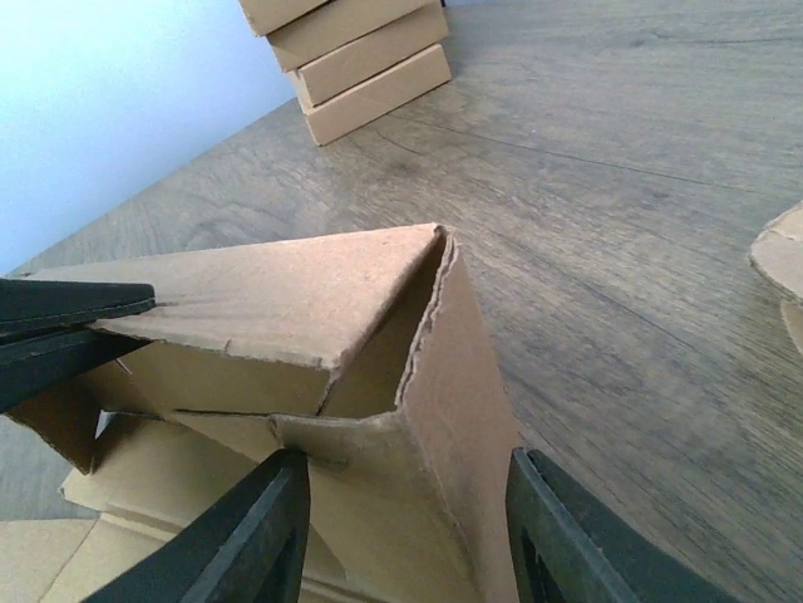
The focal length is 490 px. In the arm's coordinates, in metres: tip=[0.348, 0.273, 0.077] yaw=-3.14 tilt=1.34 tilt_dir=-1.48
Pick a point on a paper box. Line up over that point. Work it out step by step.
Paper box: pixel (339, 21)
Going straight down, the gripper lands at: (407, 478)
Gap right in the picture ≈ -0.045 m
Gap up in the picture ≈ 0.388 m
Picture right, in the arm's axes = (cos(yaw), sin(yaw)) = (cos(-3.14), sin(-3.14)) = (-1.000, -0.002)
Picture up, in the arm's axes = (-sin(yaw), cos(yaw)) = (0.002, -1.000)
Move = gap right × picture right + gap up × picture up = -0.045 × (-1.000, -0.002) + 0.388 × (0.002, -1.000) = (0.046, -0.388) m
Target = tip + move = (0.348, 0.273) + (0.046, -0.388) = (0.394, -0.115) m
Length of the move = √(0.046² + (-0.388)²) = 0.391 m
Lined up before the move (within 0.02 m)? 0.391 ≥ 0.02, so no
